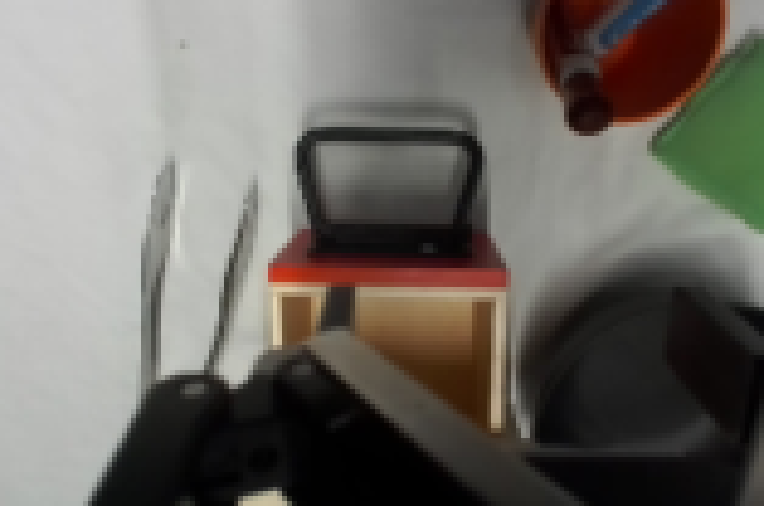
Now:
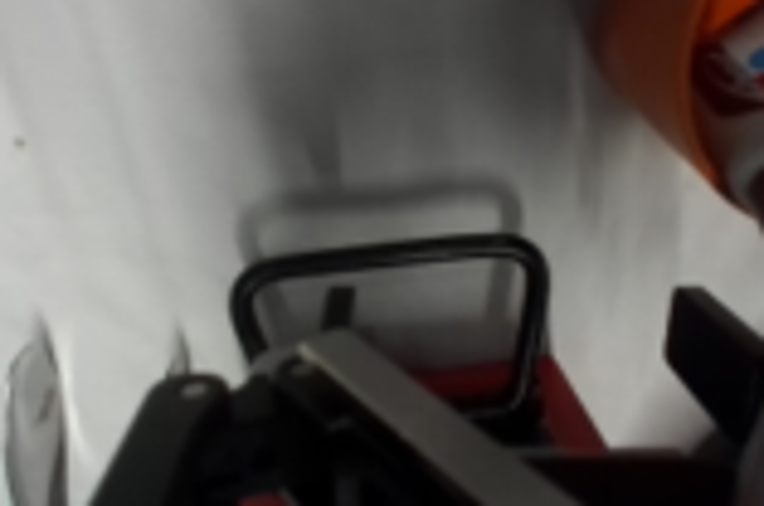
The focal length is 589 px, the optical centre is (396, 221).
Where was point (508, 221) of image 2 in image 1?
[468, 131]
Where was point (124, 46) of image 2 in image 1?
out of view
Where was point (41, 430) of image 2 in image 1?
[160, 232]
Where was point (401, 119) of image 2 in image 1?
[409, 57]
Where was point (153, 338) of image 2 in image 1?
[238, 180]
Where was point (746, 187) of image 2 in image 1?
[563, 85]
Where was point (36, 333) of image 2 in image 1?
[167, 166]
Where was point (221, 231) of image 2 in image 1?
[291, 115]
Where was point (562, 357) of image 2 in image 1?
[494, 228]
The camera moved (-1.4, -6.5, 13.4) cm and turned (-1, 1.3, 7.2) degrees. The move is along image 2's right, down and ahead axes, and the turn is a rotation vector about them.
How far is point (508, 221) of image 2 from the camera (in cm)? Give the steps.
Match in image 1: (468, 131)
Lens distortion: small
Corrected for the turn = (468, 131) rotated by (1, -1.3, -7.2) degrees = (442, 113)
Shift in y = 113 - 221 = -108 px
Pixels from centre = 113 - 221 = -108 px
Depth = (focal length × move down - pixels from centre × move ahead) / shift = (589 × (-6.5) - (-108) × 13.4) / (-108) = (-3828.5 - (-1447.2)) / (-108) = -2381.3 / (-108) = 22.0 cm
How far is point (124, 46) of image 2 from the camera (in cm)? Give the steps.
Match in image 1: out of view, so can't triangulate
Depth ≈ 19.6 cm
